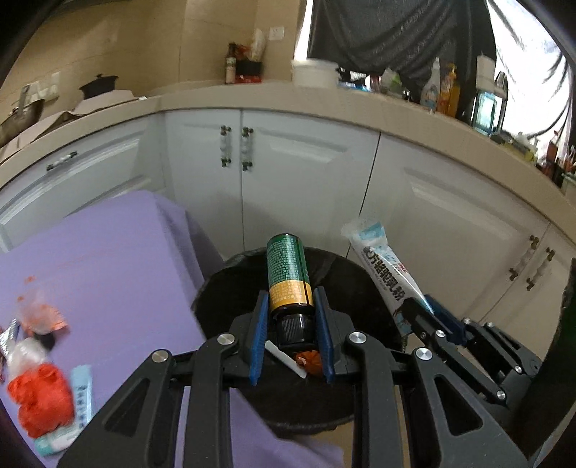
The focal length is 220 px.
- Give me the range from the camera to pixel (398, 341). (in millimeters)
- Roughly 232 millimetres.
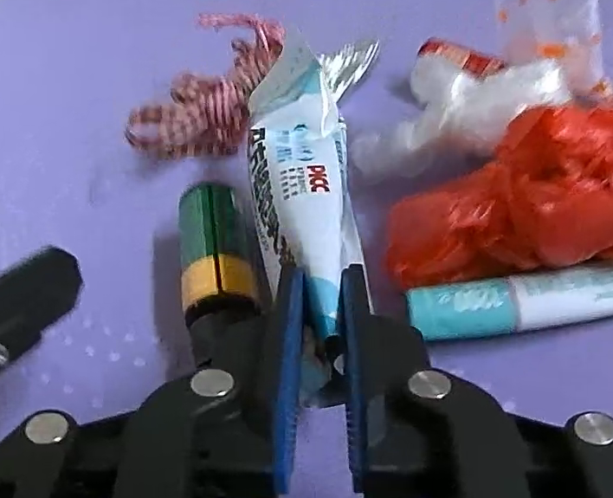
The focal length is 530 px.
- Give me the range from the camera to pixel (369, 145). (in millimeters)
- Roughly 190 millimetres.
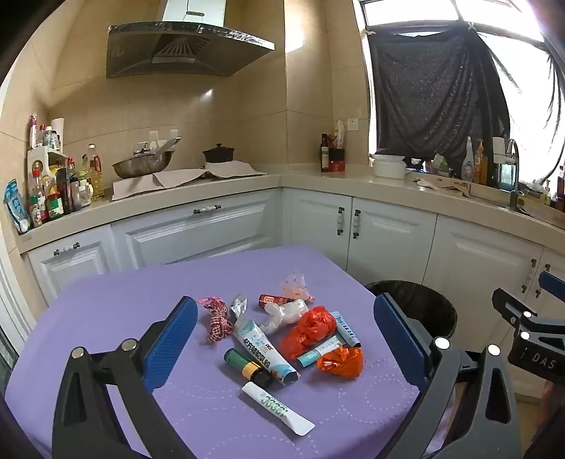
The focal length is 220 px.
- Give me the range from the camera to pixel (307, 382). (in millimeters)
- Roughly 225 millimetres.
